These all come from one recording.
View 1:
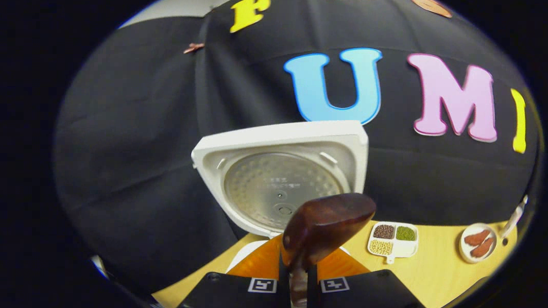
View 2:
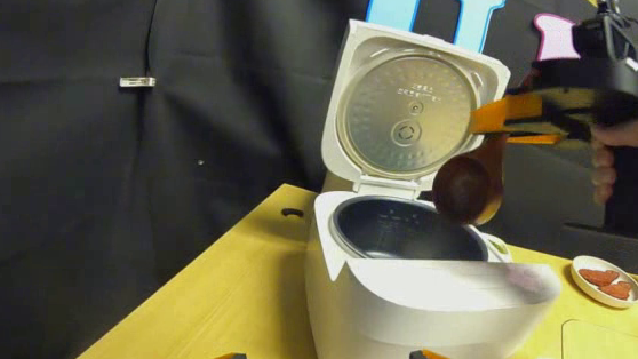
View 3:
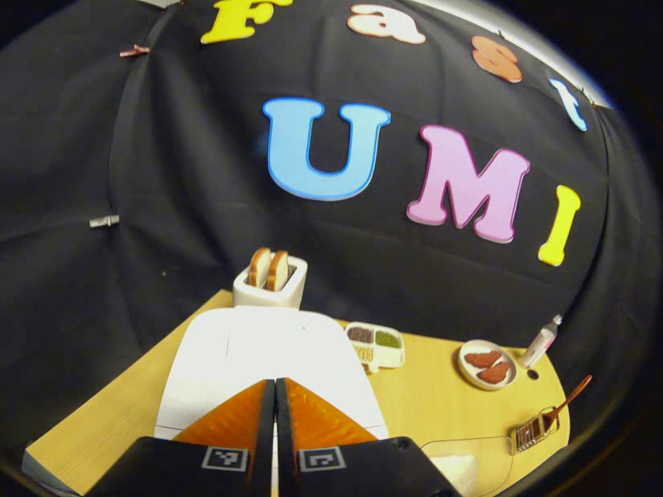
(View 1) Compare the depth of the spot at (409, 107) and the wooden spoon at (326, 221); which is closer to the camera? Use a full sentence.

In the depth comparison of the spot at (409, 107) and the wooden spoon at (326, 221), the closer one is the wooden spoon at (326, 221).

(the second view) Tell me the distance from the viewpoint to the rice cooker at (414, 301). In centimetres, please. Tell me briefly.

The depth of the rice cooker at (414, 301) is 25.9 centimetres.

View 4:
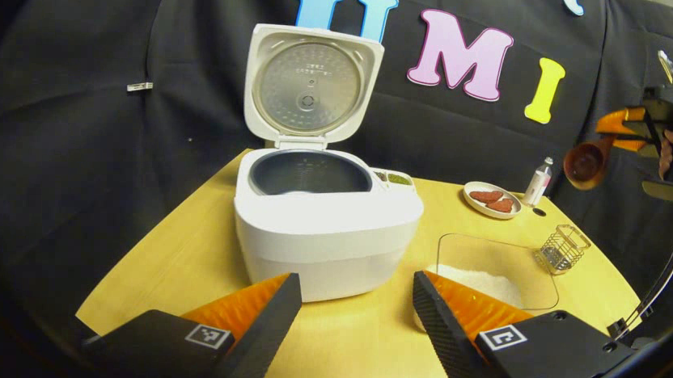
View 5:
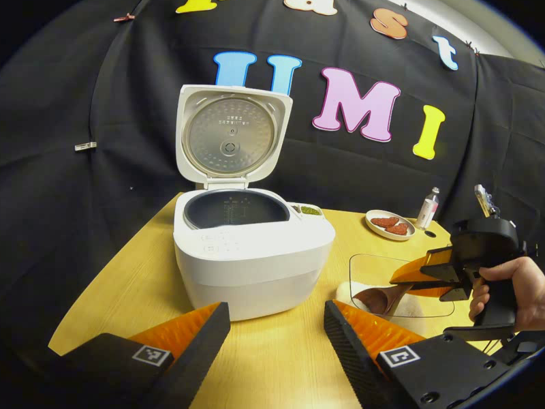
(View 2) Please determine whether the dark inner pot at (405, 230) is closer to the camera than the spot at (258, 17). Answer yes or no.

yes

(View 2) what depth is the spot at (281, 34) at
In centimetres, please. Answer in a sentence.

The distance from the camera to the spot at (281, 34) comes out to 80.0 centimetres.

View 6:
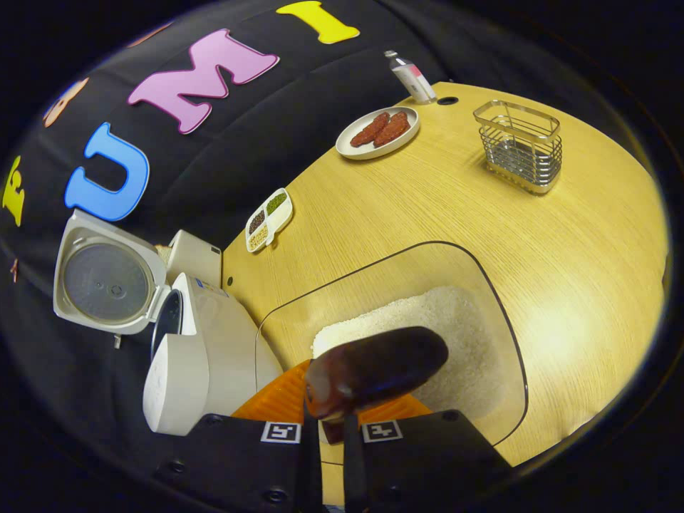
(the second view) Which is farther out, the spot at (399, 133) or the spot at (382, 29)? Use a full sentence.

Of the spot at (399, 133) and the spot at (382, 29), the one sitting further away is the spot at (399, 133).

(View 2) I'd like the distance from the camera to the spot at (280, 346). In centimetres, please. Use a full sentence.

Seen from the camera, the spot at (280, 346) lies at a depth of 38.4 centimetres.

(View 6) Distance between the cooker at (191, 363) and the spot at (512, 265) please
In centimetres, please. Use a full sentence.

The direct distance between the cooker at (191, 363) and the spot at (512, 265) works out to 36.3 centimetres.

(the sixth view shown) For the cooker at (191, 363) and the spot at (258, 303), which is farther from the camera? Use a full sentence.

Seen from the camera, of the cooker at (191, 363) and the spot at (258, 303) the further one is the spot at (258, 303).

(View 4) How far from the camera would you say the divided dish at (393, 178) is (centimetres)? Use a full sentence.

The camera is separated from the divided dish at (393, 178) by 76.7 centimetres.

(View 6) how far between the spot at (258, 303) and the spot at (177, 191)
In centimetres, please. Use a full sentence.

Going straight from the spot at (258, 303) to the spot at (177, 191) covers 46.4 centimetres.

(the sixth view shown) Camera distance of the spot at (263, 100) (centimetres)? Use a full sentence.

The image puts the spot at (263, 100) at a depth of 46.1 centimetres.

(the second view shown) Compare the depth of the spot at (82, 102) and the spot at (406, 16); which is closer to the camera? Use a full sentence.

Comparing how far the spot at (82, 102) and the spot at (406, 16) are from the camera, the nearer is the spot at (82, 102).

